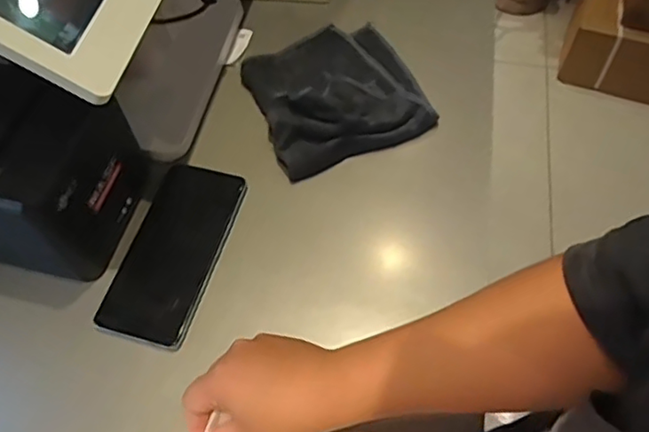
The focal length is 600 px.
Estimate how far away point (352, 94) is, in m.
0.588
